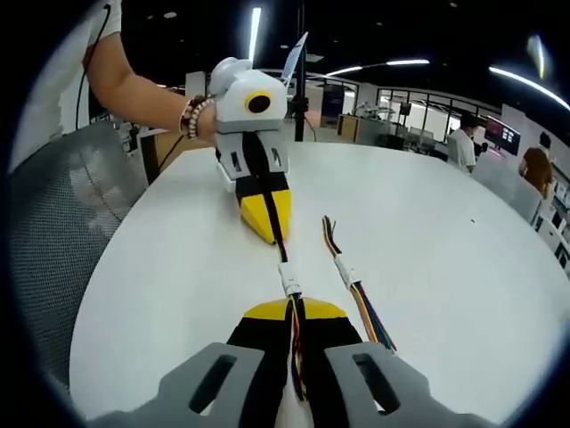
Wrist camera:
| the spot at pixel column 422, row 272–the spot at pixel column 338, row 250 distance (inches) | 3.7 |
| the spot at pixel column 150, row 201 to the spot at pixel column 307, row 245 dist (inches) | 9.8 |
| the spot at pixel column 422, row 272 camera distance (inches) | 5.9 |
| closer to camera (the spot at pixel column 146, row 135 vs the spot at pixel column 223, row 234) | spot at pixel column 223, row 234 |
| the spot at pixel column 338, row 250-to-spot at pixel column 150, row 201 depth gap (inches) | 2.4 |
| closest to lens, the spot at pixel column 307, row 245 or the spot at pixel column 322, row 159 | spot at pixel column 307, row 245 |
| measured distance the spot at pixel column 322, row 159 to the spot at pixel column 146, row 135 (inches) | 77.2 |
